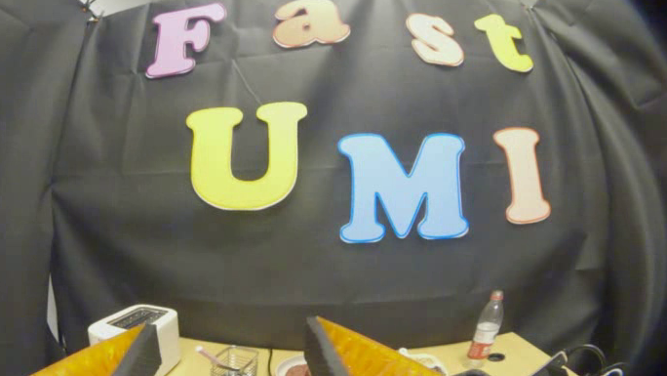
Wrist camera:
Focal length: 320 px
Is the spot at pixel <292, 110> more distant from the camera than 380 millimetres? yes
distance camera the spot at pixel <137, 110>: 890 millimetres
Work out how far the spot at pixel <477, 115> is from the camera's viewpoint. 964 millimetres
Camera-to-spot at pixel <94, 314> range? 758 millimetres
